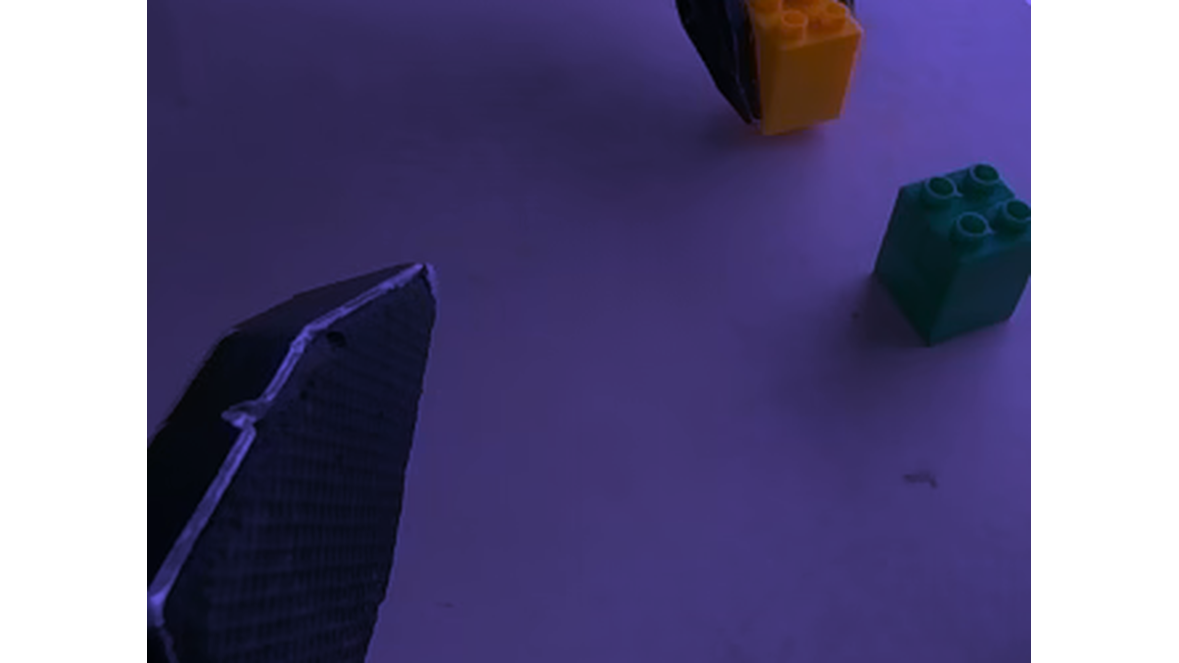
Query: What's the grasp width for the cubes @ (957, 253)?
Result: 0.048m.
